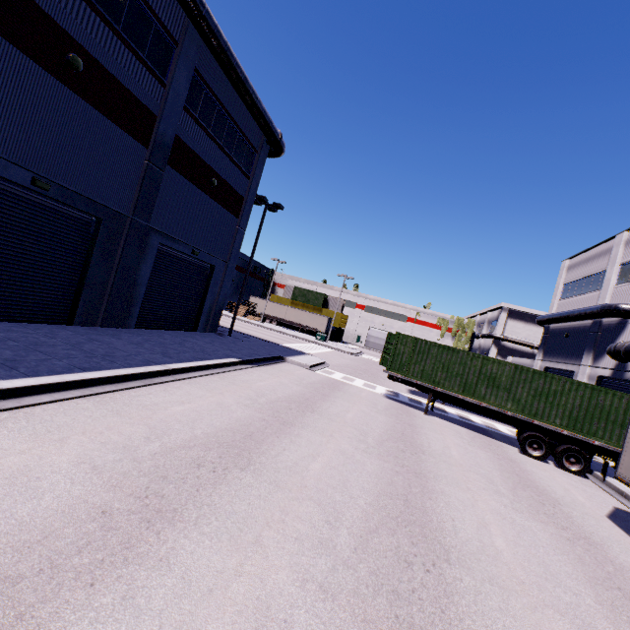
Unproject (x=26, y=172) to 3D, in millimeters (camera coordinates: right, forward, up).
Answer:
(-9029, 9844, 4445)

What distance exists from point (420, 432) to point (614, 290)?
20614 millimetres

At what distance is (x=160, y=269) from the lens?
649 inches

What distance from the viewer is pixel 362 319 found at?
222ft

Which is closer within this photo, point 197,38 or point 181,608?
point 181,608

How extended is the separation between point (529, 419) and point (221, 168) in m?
20.2

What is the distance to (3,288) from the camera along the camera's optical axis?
10.4m

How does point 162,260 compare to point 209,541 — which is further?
point 162,260

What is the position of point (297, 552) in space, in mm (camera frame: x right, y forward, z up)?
(-235, 4293, -3240)

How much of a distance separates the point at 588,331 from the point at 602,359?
3.40m

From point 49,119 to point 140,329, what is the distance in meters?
8.87

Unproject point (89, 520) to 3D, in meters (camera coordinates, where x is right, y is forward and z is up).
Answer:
(-2.77, 3.86, -2.52)

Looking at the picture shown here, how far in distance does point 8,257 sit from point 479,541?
49.4ft

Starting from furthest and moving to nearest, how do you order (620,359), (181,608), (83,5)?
1. (620,359)
2. (83,5)
3. (181,608)

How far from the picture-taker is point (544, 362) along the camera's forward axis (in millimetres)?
29328

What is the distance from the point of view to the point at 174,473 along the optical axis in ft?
17.3

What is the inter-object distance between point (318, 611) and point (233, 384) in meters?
8.62

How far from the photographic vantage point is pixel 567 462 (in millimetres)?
12672

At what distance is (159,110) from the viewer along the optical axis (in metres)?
13.6

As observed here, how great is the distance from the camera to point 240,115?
18703 millimetres

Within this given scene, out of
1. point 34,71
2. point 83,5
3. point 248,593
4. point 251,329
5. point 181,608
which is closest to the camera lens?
point 181,608

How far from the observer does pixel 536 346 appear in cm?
5794
